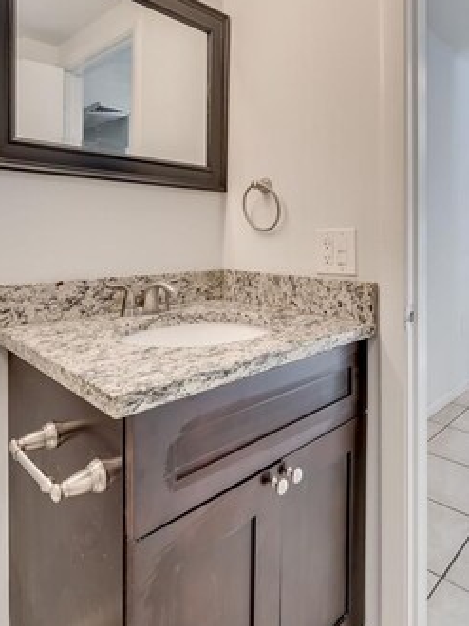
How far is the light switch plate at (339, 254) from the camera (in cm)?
116.1
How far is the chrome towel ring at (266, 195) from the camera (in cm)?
133.8
